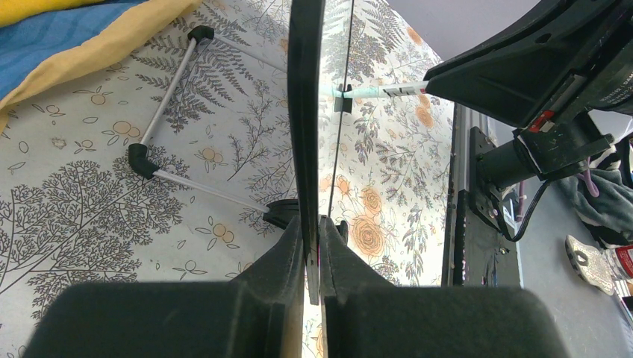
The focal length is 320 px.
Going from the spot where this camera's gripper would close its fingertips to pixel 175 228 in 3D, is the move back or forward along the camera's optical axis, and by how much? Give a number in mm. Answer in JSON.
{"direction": "forward", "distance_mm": 60}

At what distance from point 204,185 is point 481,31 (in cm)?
66.6

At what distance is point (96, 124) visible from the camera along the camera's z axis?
8.17 inches

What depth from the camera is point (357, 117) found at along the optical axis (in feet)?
1.260

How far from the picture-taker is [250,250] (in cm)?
23.4

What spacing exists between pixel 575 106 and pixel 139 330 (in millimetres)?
290

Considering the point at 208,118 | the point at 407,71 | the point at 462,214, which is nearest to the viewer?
the point at 208,118

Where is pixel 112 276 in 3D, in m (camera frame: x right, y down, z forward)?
(-0.116, 0.053, 0.179)

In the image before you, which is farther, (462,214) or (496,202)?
(496,202)

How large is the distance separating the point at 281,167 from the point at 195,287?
0.251m

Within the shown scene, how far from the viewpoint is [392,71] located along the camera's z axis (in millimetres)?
490

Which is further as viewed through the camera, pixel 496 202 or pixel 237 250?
pixel 496 202

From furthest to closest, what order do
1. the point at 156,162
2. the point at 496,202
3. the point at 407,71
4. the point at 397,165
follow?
the point at 407,71 → the point at 496,202 → the point at 397,165 → the point at 156,162

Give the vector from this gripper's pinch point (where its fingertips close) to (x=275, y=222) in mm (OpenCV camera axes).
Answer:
(-30, 12, 100)

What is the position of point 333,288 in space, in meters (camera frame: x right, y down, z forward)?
(0.003, 0.023, 0.070)

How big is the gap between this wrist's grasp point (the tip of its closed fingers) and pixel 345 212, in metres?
0.160

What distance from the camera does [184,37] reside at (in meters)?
0.281

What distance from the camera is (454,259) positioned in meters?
0.382

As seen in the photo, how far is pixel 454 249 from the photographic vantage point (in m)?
0.390

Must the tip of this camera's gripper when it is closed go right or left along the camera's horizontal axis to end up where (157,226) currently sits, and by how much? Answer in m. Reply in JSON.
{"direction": "left", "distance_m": 0.100}

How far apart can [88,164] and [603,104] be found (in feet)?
1.186

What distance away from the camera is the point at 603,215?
2.257 feet

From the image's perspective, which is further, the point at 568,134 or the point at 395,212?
the point at 568,134

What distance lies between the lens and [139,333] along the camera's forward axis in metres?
0.030

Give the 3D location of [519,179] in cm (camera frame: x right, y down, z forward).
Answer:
(29.9, -0.4, 47.3)

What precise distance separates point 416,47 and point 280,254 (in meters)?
0.597

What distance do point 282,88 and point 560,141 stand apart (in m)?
0.357
